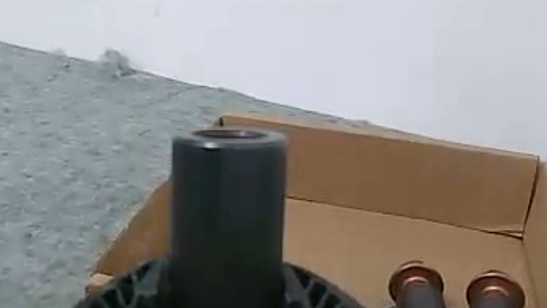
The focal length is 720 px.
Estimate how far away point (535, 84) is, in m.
0.441
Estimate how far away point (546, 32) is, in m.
0.428
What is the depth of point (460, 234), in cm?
34.5
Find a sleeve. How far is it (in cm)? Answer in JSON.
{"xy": [229, 243], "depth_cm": 11.2}
